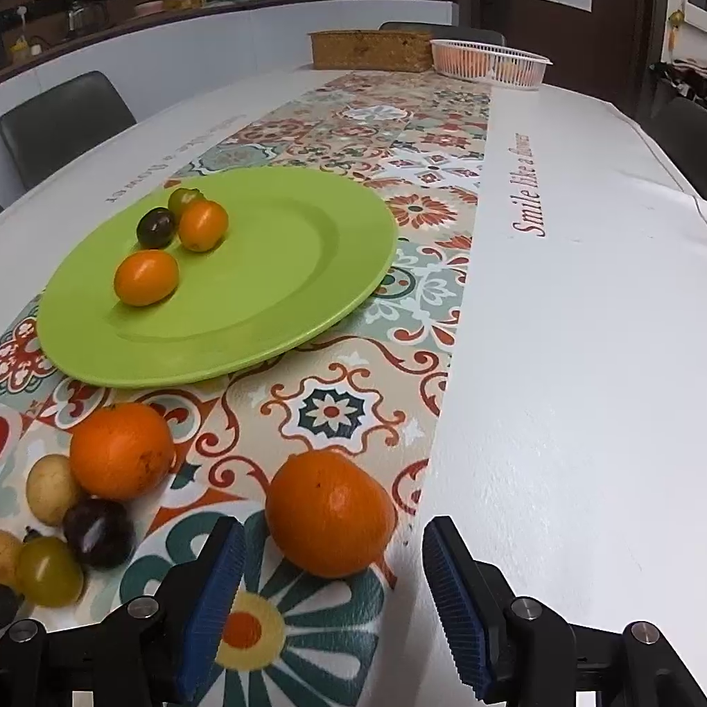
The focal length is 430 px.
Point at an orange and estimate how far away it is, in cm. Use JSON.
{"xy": [330, 512], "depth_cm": 11.3}
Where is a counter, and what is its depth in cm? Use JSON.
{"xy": [639, 350], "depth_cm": 18.8}
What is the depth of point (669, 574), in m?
0.12
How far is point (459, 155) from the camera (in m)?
0.35
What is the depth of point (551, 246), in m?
0.25
